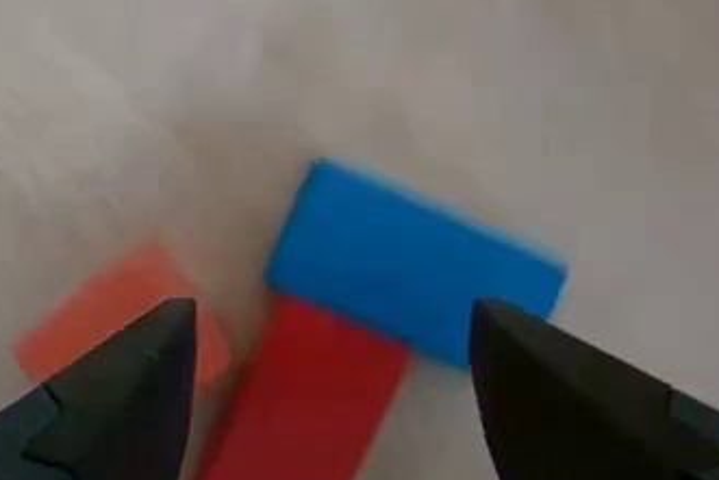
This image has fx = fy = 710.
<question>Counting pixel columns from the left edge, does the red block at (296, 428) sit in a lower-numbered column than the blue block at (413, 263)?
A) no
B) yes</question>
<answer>B</answer>
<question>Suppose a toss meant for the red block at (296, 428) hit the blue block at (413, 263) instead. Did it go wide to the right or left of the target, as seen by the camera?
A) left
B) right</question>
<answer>B</answer>
